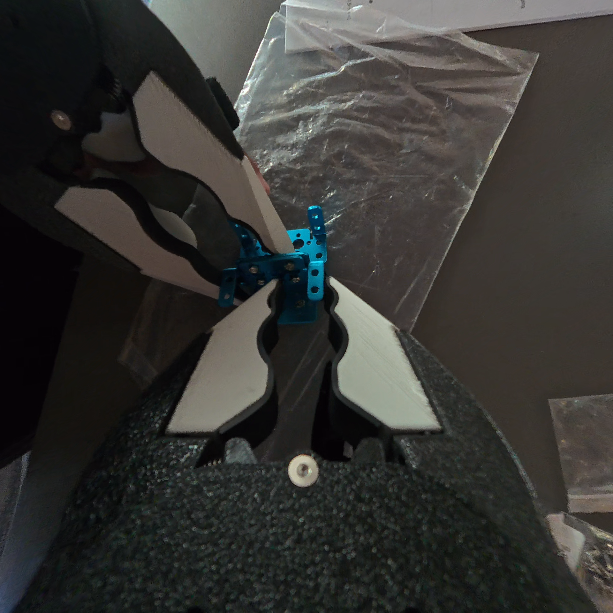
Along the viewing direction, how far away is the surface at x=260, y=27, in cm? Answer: 19.1
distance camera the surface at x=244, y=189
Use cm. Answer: 12.1
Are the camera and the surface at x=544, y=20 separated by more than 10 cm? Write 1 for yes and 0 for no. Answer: 1
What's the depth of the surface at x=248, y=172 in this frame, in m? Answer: 0.119
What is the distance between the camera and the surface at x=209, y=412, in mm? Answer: 67
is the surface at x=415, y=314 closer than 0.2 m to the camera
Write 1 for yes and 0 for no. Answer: 1
